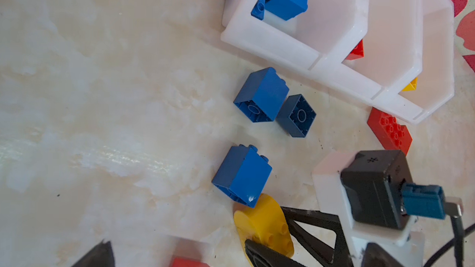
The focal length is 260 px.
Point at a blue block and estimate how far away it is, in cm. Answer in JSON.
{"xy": [243, 173], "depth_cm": 21.7}
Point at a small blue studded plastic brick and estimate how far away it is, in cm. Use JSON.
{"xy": [297, 115], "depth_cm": 27.3}
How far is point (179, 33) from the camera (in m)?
0.23
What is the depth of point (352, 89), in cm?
30.8
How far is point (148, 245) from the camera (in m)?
0.20
